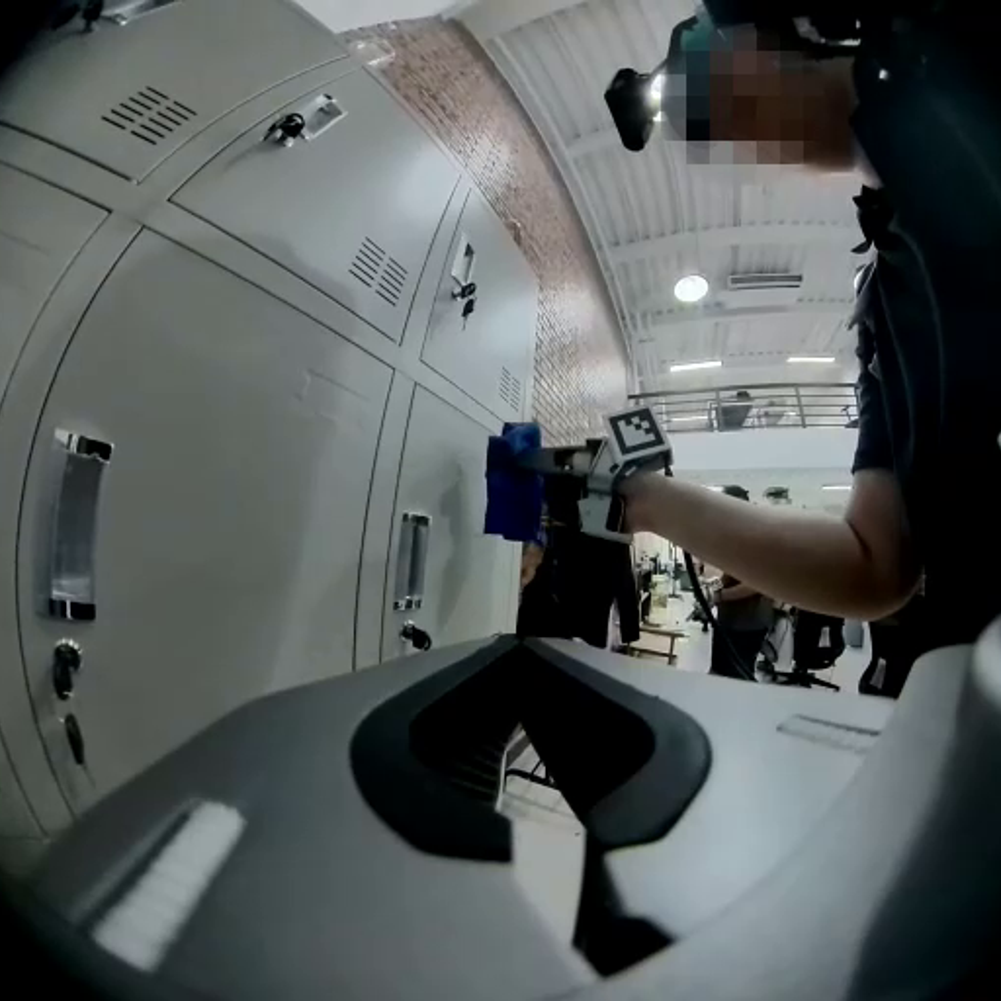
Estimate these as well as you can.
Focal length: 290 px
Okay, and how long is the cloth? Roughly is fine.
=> 6 inches
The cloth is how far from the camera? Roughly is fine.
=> 15 inches
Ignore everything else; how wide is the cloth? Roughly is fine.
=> 3 inches
